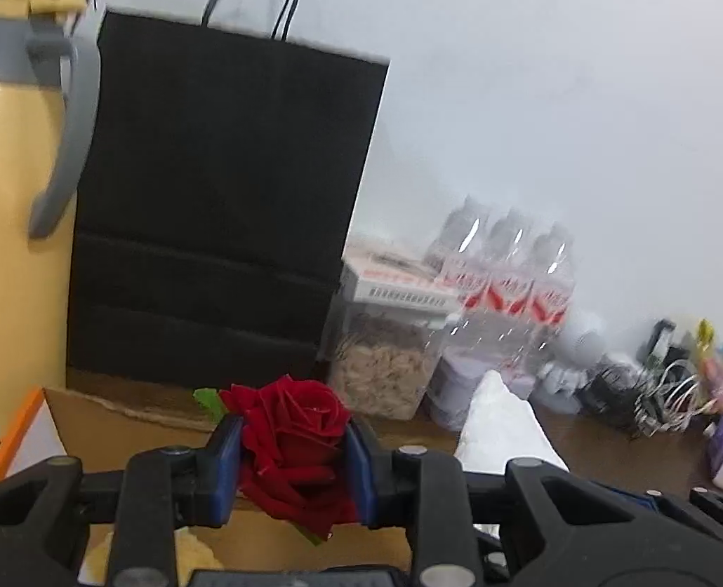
**Question:** Is it the spot at 76,502 or the spot at 104,447 that's closer to the camera?
**Answer:** Going with the spot at 76,502.

**Question:** Is it the spot at 218,325 or the spot at 5,289 that's closer to the camera?
**Answer:** Going with the spot at 5,289.

**Question:** Is it the spot at 568,367 or the spot at 71,45 that's closer to the camera?
**Answer:** Going with the spot at 71,45.

**Question:** What distance separates the spot at 707,137 from the camera?
**Answer:** 65.9 cm.

**Question:** Estimate the real-world distance between the spot at 568,367 and the spot at 5,289.
**Answer:** Looks like 64.6 cm.

